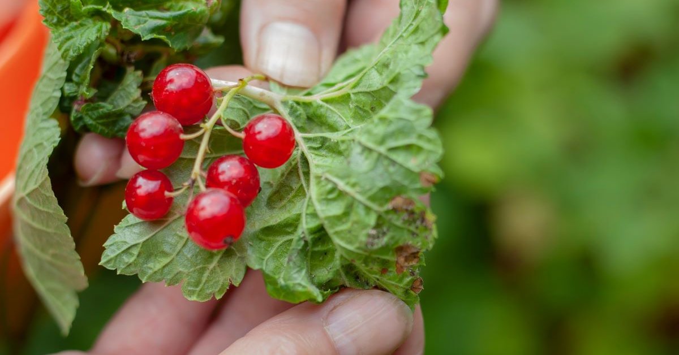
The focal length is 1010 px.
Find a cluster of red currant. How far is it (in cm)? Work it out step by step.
Pixel: (223, 173)
Edge pixels: (156, 77), (241, 232)
Size in the image = √((241 - 156)² + (232 - 77)²) = 177 px
Physical size ≈ 3.1 cm
Depth = focal length × physical size / size in the image = 1010 × 3.1 / 177 = 17.7 cm
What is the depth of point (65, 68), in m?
0.192
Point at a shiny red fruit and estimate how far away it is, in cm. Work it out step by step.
Pixel: (183, 93)
Edge pixels: (158, 74), (208, 111)
Size in the image = √((208 - 158)² + (111 - 74)²) = 62 px
Physical size ≈ 1.1 cm
Depth = focal length × physical size / size in the image = 1010 × 1.1 / 62 = 17.9 cm
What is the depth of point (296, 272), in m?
0.180
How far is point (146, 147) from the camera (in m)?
0.175
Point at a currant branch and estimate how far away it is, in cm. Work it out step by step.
Pixel: (211, 125)
Edge pixels: (190, 179), (249, 76)
Size in the image = √((249 - 190)² + (179 - 76)²) = 119 px
Physical size ≈ 2.1 cm
Depth = focal length × physical size / size in the image = 1010 × 2.1 / 119 = 17.8 cm
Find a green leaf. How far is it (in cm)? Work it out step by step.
Pixel: (43, 206)
Edge pixels: (50, 44), (64, 332)
Size in the image = √((64 - 50)² + (332 - 44)²) = 288 px
Physical size ≈ 5.6 cm
Depth = focal length × physical size / size in the image = 1010 × 5.6 / 288 = 19.6 cm
